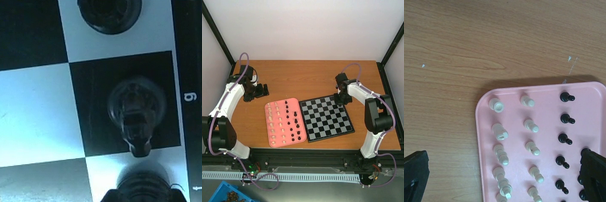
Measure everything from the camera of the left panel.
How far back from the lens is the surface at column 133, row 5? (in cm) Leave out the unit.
9.1
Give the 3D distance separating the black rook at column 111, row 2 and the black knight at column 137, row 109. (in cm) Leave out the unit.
3.0
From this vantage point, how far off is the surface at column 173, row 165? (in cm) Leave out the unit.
11.1
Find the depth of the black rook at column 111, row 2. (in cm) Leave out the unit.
9.1
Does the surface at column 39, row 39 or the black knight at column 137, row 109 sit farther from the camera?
surface at column 39, row 39
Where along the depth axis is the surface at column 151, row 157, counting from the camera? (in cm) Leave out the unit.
11.1
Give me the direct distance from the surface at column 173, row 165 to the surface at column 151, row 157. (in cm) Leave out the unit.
0.8
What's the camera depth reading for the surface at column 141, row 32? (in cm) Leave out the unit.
9.9
